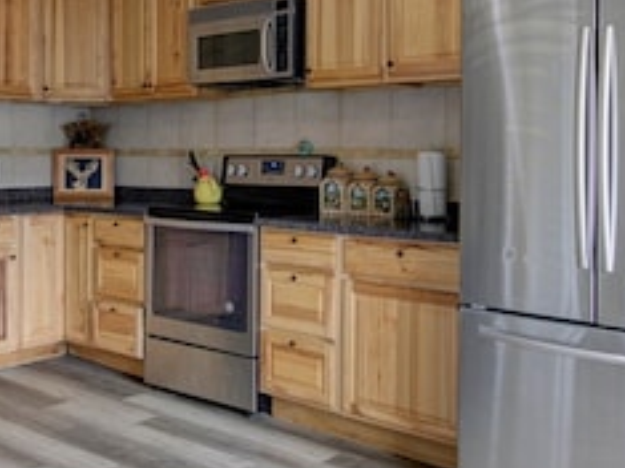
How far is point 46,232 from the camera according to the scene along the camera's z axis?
4.46 meters

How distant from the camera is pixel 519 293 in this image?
265 cm

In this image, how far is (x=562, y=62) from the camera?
2.50 m

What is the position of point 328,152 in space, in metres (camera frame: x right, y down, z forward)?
(0.07, -0.44, 4.15)

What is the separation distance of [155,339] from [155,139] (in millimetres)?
1459

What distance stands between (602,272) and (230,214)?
6.19 ft

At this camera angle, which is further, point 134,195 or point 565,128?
point 134,195

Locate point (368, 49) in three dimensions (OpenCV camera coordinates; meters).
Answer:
(0.25, -0.85, 3.57)

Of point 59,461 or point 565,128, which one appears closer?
point 565,128

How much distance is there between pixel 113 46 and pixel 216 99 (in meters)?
0.74

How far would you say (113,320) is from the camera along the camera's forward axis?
4.33 metres

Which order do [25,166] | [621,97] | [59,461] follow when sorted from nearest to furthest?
[621,97]
[59,461]
[25,166]

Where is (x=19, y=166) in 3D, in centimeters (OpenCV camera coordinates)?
(-191, -45, 494)

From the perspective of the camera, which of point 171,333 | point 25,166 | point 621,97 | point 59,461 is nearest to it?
point 621,97

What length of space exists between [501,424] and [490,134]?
3.17ft

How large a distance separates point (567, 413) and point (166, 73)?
2858mm

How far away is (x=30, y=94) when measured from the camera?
14.9 feet

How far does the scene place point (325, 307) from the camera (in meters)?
3.51

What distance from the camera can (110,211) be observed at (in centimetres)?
434

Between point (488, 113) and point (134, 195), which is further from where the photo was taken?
point (134, 195)

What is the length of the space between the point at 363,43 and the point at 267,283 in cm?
120

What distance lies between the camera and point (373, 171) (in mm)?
3948

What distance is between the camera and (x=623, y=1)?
7.83ft
